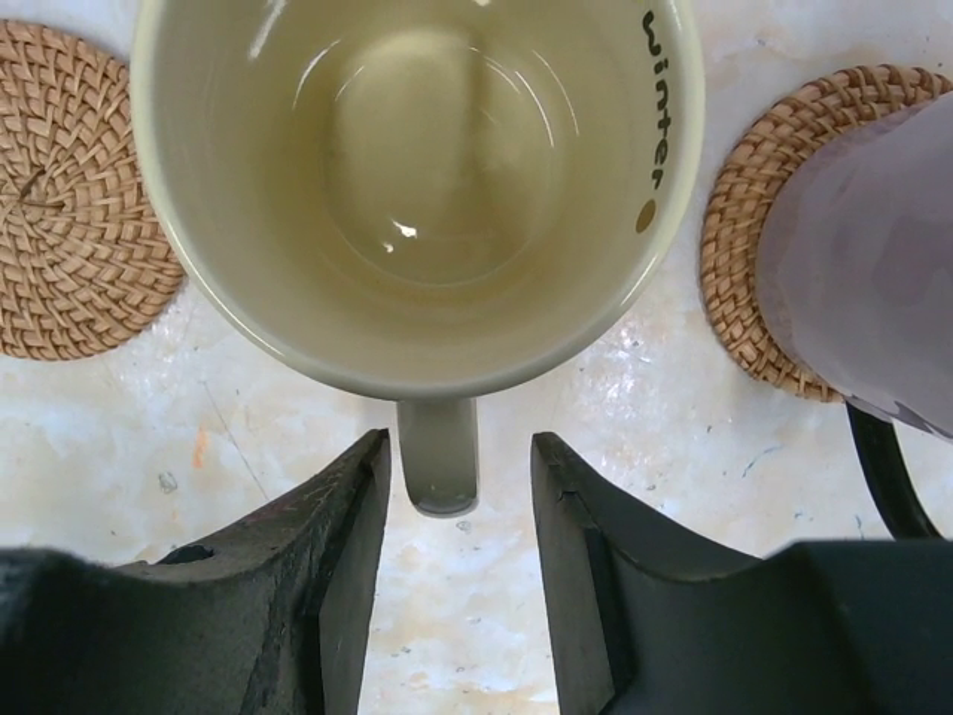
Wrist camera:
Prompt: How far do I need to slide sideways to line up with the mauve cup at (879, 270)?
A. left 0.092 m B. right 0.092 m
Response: B

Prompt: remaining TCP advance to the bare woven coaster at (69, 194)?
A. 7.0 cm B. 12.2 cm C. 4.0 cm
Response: A

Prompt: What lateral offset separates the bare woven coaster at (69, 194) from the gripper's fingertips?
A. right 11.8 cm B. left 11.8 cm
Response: B

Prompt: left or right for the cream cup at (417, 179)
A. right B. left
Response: B

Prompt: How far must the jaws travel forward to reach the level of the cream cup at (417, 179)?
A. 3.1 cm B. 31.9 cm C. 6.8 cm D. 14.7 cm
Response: C

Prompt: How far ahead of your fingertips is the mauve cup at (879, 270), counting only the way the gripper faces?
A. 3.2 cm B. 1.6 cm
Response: B

